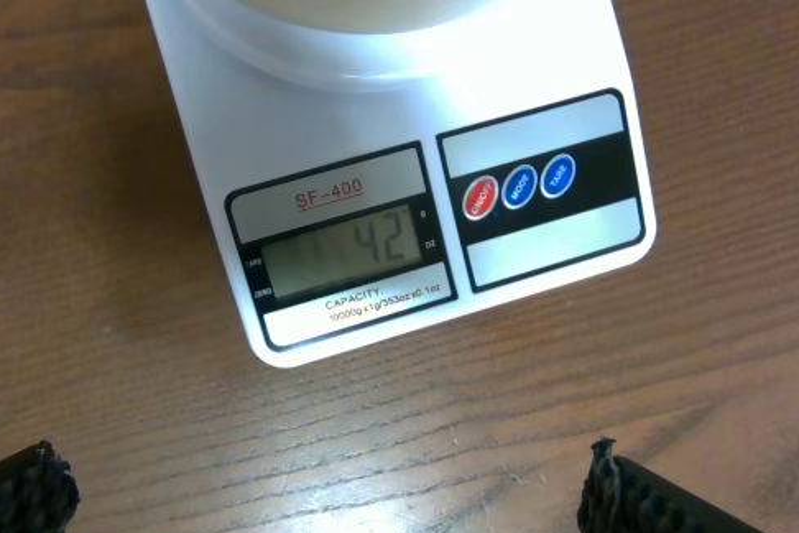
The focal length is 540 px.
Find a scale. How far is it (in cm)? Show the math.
Pixel: (420, 157)
Endpoints: (202, 188), (628, 69)
Size in pixels = sqrt((628 - 202)^2 + (188 - 69)^2) = 442 px
True size ≈ 14.8 cm
Depth = focal length * true size / size in pixels = 540 * 14.8 / 442 = 18.1 cm
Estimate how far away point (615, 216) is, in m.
0.186
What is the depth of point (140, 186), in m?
0.188
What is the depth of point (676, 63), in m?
0.206
